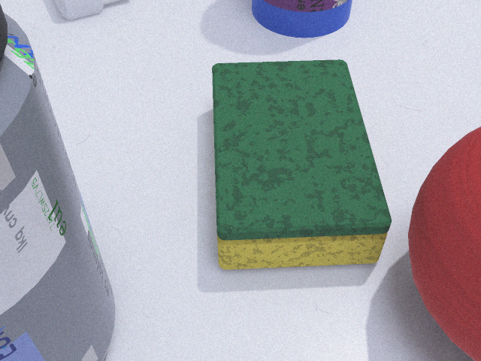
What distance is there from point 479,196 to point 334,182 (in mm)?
59

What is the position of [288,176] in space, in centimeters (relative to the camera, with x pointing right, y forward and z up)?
(1.7, 19.2, 0.1)

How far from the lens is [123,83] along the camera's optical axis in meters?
0.262

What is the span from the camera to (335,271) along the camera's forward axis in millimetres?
195

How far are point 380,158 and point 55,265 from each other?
14.7cm

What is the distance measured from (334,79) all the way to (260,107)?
0.114 feet

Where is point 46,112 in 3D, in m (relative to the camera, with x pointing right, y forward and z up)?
(-0.040, 0.114, 0.014)

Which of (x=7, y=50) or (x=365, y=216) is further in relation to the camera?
(x=365, y=216)

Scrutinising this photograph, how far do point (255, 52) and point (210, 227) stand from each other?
0.109m

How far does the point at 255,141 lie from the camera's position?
0.203 metres

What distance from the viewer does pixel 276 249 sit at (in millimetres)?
185

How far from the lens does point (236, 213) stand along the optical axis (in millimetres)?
181

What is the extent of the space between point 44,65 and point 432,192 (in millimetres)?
198

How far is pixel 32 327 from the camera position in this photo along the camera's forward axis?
12.7 centimetres

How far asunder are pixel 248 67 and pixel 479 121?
0.105 m

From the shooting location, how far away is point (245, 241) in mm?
182

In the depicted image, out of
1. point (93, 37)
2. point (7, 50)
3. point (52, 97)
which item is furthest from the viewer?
point (93, 37)

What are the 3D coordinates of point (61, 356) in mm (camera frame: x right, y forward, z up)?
(-46, 143, -45)

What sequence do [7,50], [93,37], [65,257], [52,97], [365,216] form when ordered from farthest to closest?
1. [93,37]
2. [52,97]
3. [365,216]
4. [65,257]
5. [7,50]

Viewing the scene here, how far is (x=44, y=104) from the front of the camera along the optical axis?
11.4 centimetres

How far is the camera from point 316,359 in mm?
174

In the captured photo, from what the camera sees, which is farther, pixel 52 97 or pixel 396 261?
pixel 52 97
